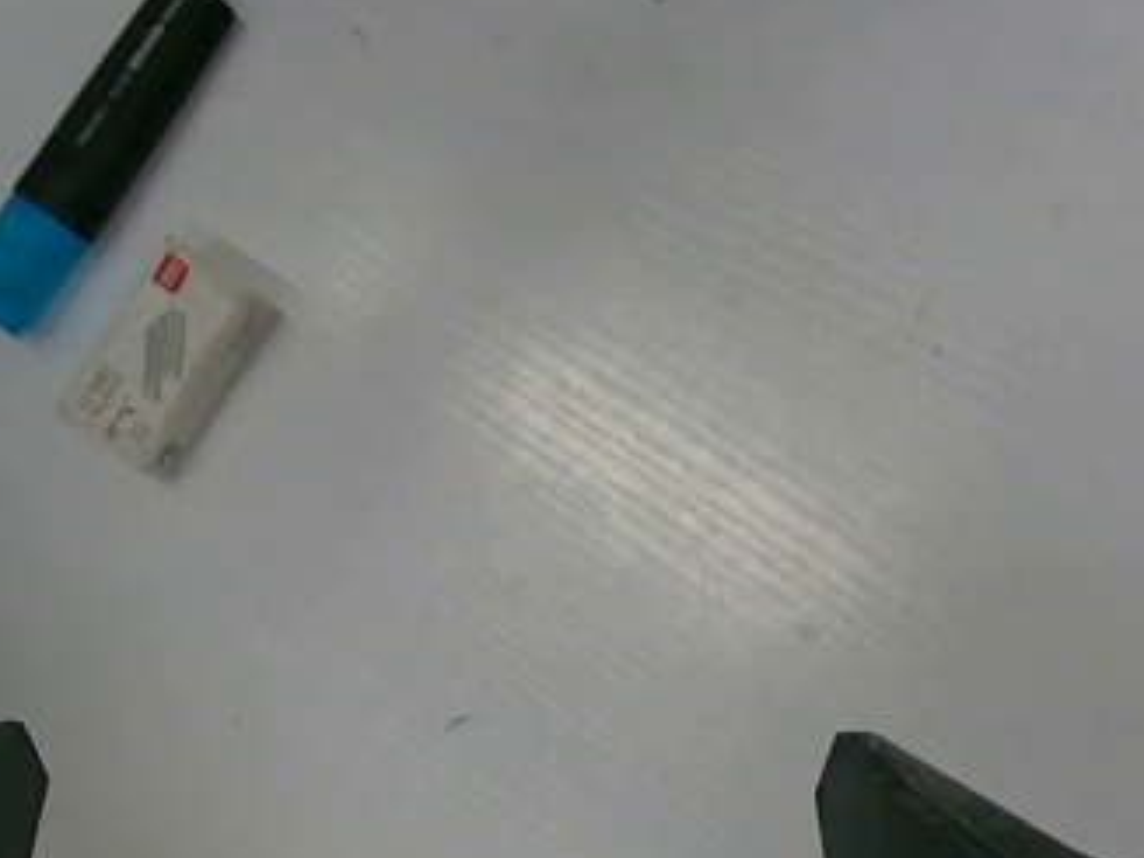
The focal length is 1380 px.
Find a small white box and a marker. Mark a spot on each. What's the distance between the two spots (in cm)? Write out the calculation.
Small white box: pixel (201, 313), depth ~ 34.1 cm
Marker: pixel (61, 208), depth ~ 36.0 cm
Difference in the image plane ~ 5.2 cm
Depth difference = 36.0 - 34.1 = 1.9 cm
Distance = sqrt(difference in the image plane**2 + depth difference**2) = sqrt(5.2**2 + 1.9**2) = 5.5 cm
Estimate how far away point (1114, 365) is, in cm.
28.7
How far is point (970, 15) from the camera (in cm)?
30.5
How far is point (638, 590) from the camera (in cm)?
31.3
